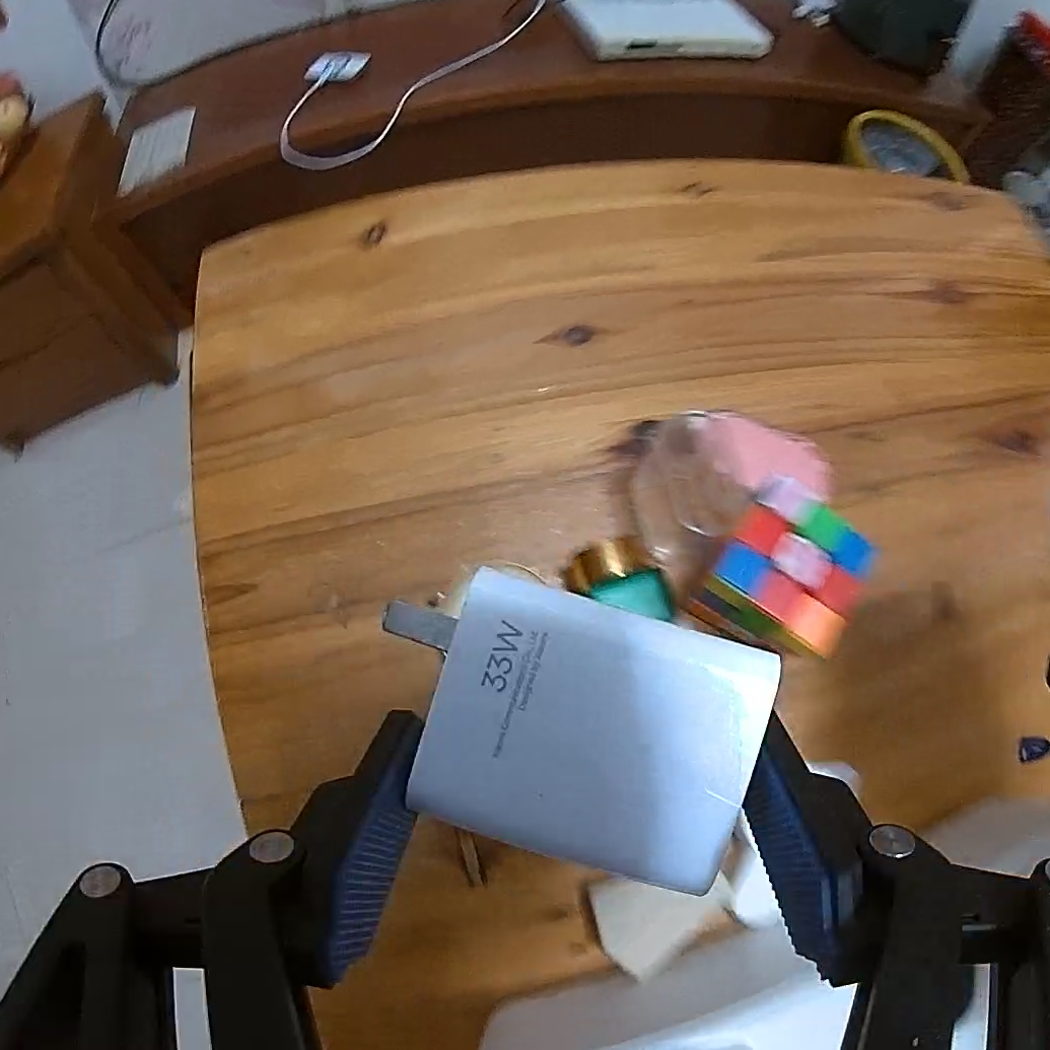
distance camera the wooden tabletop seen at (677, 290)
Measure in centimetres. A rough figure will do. Approx. 32 cm
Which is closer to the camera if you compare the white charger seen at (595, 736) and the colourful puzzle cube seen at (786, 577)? The white charger
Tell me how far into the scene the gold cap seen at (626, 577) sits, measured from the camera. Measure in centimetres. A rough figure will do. Approx. 25 cm
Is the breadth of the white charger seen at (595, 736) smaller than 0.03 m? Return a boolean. False
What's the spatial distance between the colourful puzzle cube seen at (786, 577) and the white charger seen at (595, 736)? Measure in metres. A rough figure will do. Approx. 0.16 m
